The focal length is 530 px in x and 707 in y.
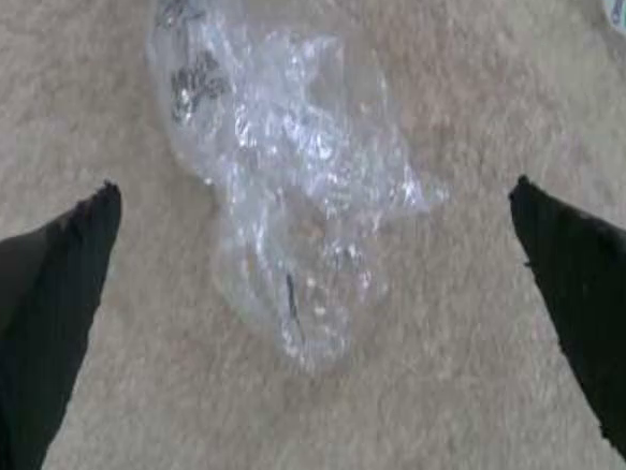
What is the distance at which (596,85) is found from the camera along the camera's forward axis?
0.298 meters

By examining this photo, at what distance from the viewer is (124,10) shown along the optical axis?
241mm

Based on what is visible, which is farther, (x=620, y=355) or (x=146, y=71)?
(x=146, y=71)

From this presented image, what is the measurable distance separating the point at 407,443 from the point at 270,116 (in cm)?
11.8

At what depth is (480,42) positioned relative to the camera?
11.31 inches

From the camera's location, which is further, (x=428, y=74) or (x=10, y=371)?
(x=428, y=74)

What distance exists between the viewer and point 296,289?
0.227 metres

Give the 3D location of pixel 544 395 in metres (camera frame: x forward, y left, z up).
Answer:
(0.245, -0.104, -0.054)

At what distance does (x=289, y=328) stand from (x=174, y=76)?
0.093 m

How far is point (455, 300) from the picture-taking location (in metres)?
0.246

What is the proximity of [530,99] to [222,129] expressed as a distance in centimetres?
17.5

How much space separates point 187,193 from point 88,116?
0.171ft

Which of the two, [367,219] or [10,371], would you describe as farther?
[367,219]

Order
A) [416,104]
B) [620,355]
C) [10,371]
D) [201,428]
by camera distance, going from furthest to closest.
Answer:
[416,104] > [201,428] > [620,355] > [10,371]

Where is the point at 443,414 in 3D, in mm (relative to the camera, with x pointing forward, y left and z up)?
(233, -56, -59)

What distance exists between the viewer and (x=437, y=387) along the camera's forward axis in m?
0.235

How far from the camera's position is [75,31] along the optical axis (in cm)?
23.3

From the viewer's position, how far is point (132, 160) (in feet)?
0.744

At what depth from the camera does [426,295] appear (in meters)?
0.244

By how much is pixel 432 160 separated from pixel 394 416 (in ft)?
0.314

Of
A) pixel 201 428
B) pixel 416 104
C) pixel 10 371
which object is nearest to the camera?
pixel 10 371

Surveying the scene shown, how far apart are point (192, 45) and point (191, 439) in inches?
4.63

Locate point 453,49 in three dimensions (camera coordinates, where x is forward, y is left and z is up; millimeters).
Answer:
(281, -74, 74)
